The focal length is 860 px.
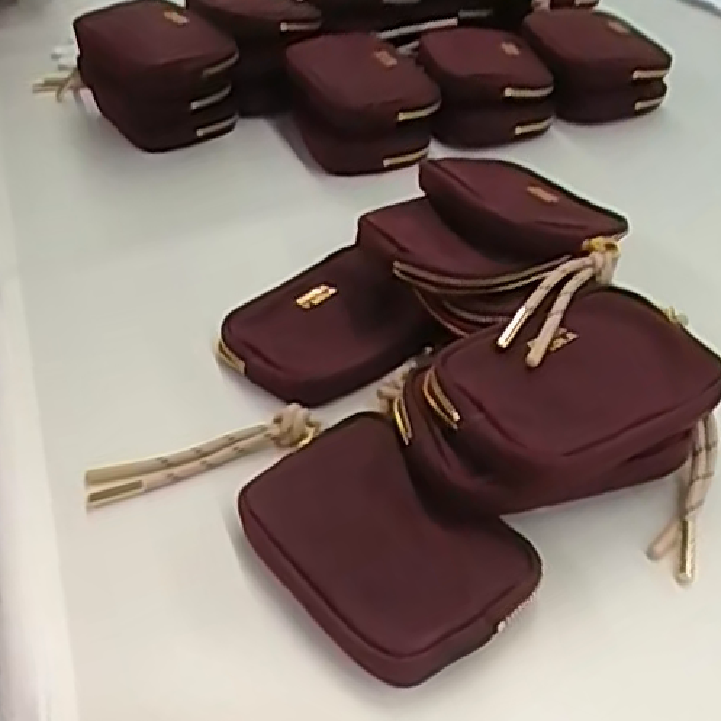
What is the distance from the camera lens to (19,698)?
1.014ft

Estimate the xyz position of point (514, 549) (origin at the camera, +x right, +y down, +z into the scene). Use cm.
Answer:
(5.9, 7.3, 33.0)

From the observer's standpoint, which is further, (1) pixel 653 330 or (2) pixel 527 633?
(1) pixel 653 330

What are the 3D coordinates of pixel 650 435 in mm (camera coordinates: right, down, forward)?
(115, 30, 340)

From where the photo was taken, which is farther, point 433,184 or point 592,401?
point 433,184

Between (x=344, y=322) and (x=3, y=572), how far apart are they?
0.668 ft

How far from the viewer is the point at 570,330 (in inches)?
15.18

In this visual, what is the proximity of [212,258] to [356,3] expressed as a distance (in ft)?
0.858

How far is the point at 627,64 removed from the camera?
2.076ft

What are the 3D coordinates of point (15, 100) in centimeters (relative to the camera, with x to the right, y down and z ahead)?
(-29.2, -21.9, 72.6)

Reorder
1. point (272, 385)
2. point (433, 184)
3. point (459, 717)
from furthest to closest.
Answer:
point (433, 184) → point (272, 385) → point (459, 717)

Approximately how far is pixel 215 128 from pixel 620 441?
0.435 metres

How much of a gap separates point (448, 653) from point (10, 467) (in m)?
0.232

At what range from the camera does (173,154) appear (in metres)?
0.639

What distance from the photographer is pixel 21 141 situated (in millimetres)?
702

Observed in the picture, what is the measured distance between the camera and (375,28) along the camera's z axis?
67.8 centimetres

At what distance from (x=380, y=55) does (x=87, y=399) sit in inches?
12.61

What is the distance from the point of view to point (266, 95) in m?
0.662

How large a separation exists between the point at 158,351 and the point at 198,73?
0.673 feet

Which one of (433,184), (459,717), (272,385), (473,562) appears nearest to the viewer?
(459,717)

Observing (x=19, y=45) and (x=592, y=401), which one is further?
(x=19, y=45)

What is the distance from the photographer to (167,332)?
0.567 meters

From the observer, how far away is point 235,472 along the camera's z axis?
1.285 ft
